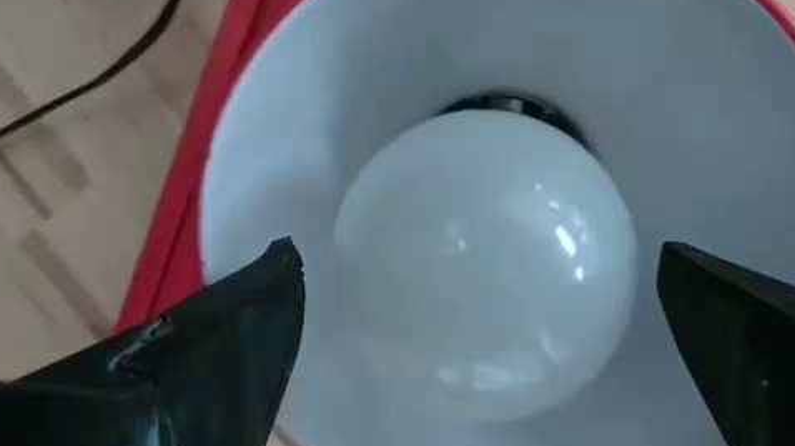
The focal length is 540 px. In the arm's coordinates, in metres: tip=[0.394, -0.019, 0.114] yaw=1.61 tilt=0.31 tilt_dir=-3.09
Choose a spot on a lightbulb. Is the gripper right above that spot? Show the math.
Lightbulb: at (486, 263)
Going straight down, the gripper lands at: (485, 266)
Error right in the image ≈ -0.001 m
Error up in the image ≈ 0.002 m
Image right, in the arm's axes = (cos(yaw), sin(yaw)) = (cos(1.61), sin(1.61)) = (-0.039, 0.999)
Image up, in the arm's axes = (-sin(yaw), cos(yaw)) = (-0.999, -0.039)
Move = error right × image right + error up × image up = -0.001 × (-0.039, 0.999) + 0.002 × (-0.999, -0.039) = (-0.002, -0.001) m
Goal = tip + move = (0.394, -0.019) + (-0.002, -0.001) = (0.392, -0.020) m
Length of the move = √((-0.002)² + (-0.001)²) = 0.002 m
Lined up (within 0.02 m)? 0.002 < 0.02, so yes
